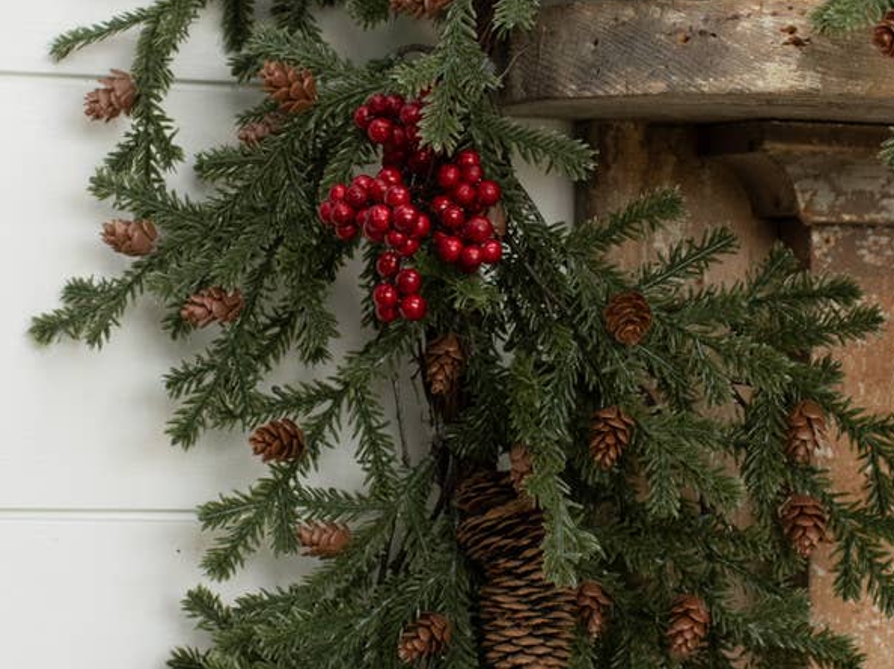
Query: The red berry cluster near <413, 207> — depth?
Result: 43.5 inches
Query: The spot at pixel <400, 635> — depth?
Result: 45.7 inches
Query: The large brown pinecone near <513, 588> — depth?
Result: 45.2 inches
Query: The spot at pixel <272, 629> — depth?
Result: 45.0 inches
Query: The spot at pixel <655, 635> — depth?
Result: 46.0 inches
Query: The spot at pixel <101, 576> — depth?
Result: 47.0 inches
